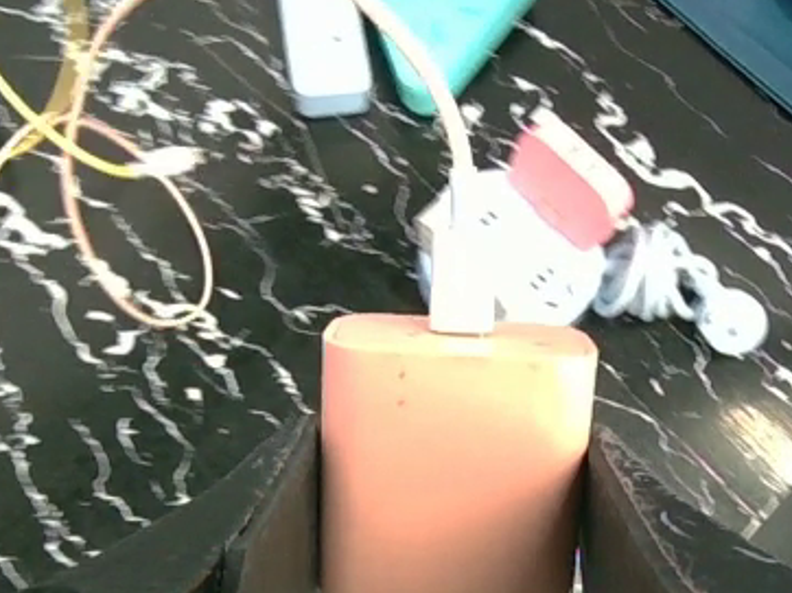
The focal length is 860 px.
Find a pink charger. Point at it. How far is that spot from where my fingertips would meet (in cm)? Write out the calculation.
Where the fingertips would meet: pixel (458, 440), depth ≈ 14.9 cm
Pink charger: pixel (569, 184), depth ≈ 43.7 cm
Forward = object depth - fingertip depth = 43.7 - 14.9 = 28.8 cm
Right of the fingertips ≈ 5.3 cm
Down from the fingertips ≈ -9.3 cm
Straight-line distance = √(forward² + right² + down²) = √(28.8² + 5.3² + (-9.3)²) = 30.7 cm
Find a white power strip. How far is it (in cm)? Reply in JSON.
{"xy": [322, 27], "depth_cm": 50.7}
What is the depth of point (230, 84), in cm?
51.9
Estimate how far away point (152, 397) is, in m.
0.449
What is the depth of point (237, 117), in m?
0.511
